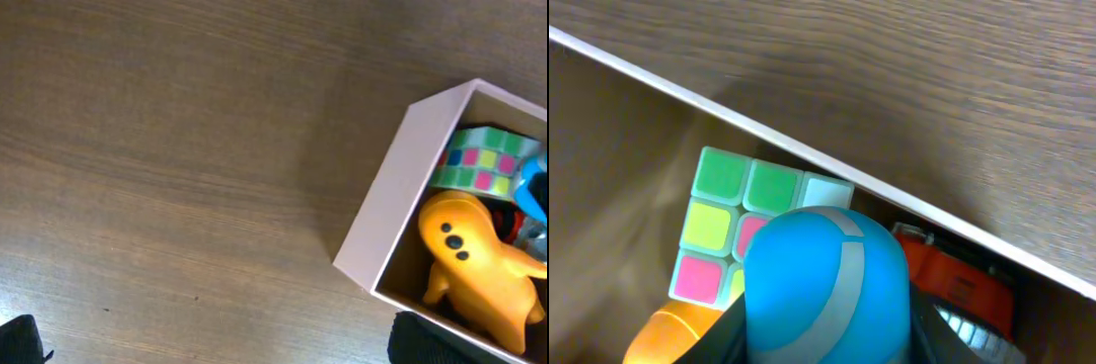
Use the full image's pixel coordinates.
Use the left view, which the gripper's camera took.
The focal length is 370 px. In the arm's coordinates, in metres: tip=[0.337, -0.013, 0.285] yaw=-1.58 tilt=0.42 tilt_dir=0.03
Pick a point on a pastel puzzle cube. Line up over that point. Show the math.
Pastel puzzle cube: pixel (484, 160)
Going straight down, the gripper lands at: (225, 225)
Error right in the image: about 0.233 m
Error up in the image: about 0.068 m
Image right, in the arm's axes = (cos(yaw), sin(yaw)) = (cos(-1.58), sin(-1.58)) = (-0.009, -1.000)
Image up, in the arm's axes = (-sin(yaw), cos(yaw)) = (1.000, -0.009)
Move = error right * image right + error up * image up = 0.233 * (-0.009, -1.000) + 0.068 * (1.000, -0.009) = (0.066, -0.234) m
Target = tip + move = (0.337, -0.013) + (0.066, -0.234) = (0.403, -0.247) m
Distance to move = sqrt(0.066^2 + (-0.234)^2) = 0.243 m
Lined up already (within 0.02 m)? 0.243 >= 0.02, so no
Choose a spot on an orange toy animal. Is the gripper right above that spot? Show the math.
Orange toy animal: pixel (478, 265)
Going straight down, the gripper lands at: (225, 225)
Error right in the image: about 0.226 m
Error up in the image: about -0.026 m
Image right, in the arm's axes = (cos(yaw), sin(yaw)) = (cos(-1.58), sin(-1.58)) = (-0.009, -1.000)
Image up, in the arm's axes = (-sin(yaw), cos(yaw)) = (1.000, -0.009)
Move = error right * image right + error up * image up = 0.226 * (-0.009, -1.000) + (-0.026) * (1.000, -0.009) = (-0.028, -0.226) m
Target = tip + move = (0.337, -0.013) + (-0.028, -0.226) = (0.309, -0.239) m
Distance to move = sqrt((-0.028)^2 + (-0.226)^2) = 0.228 m
Lined up (within 0.02 m)? 0.228 >= 0.02, so no
